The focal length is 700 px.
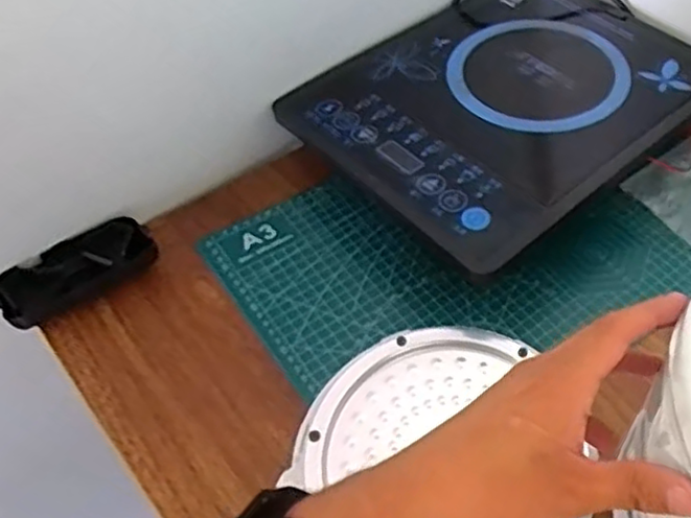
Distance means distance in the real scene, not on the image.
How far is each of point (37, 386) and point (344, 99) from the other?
37.6 centimetres

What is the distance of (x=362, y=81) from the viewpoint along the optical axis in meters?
0.652

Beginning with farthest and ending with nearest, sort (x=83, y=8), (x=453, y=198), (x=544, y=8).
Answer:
(x=544, y=8), (x=453, y=198), (x=83, y=8)

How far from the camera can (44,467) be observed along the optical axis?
0.772 metres

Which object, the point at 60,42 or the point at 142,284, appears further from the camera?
the point at 142,284

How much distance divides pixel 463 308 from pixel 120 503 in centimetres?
48.2

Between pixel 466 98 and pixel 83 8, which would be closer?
pixel 83 8

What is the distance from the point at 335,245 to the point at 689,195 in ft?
1.088

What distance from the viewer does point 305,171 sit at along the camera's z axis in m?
0.691

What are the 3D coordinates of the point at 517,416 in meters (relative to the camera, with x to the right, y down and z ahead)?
(0.073, 0.067, 0.290)

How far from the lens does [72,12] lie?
48.0 centimetres

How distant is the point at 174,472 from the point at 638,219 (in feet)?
1.379

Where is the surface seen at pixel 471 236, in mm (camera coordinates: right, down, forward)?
(96, -17, 519)

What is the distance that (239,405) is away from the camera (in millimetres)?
539

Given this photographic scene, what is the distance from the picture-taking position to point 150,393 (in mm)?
555

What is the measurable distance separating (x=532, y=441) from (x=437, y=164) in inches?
12.91

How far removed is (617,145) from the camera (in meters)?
0.559

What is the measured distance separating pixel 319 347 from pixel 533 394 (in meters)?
0.278

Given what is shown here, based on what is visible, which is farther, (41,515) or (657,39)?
(41,515)

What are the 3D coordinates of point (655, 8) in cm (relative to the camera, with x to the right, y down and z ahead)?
(32.4, -26.5, 67.1)

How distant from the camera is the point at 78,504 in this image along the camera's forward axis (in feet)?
2.664

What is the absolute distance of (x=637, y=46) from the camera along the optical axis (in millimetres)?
637

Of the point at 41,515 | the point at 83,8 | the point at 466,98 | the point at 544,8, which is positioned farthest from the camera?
the point at 41,515
